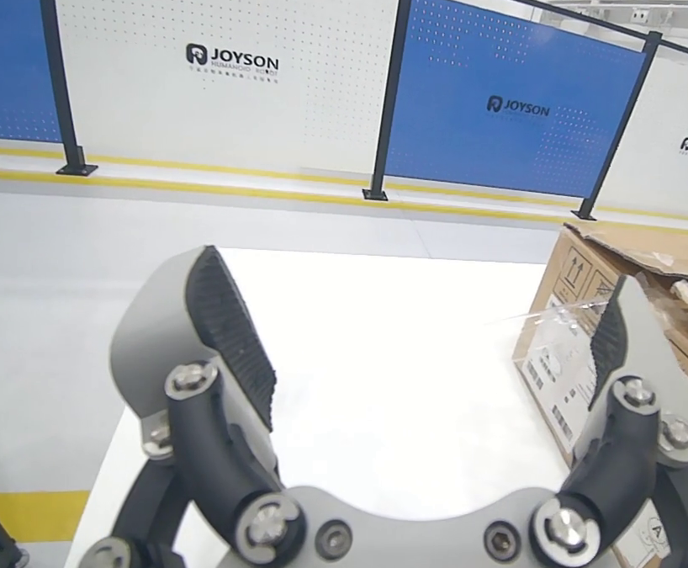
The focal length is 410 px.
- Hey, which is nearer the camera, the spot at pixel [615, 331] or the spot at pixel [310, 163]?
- the spot at pixel [615, 331]
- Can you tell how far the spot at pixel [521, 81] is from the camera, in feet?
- 6.5 feet
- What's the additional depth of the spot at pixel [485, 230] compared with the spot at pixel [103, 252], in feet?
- 1.8 feet
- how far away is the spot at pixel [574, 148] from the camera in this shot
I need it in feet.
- 7.1 feet
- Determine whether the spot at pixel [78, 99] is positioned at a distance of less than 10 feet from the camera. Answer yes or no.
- yes
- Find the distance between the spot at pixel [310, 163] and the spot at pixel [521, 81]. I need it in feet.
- 4.1 feet
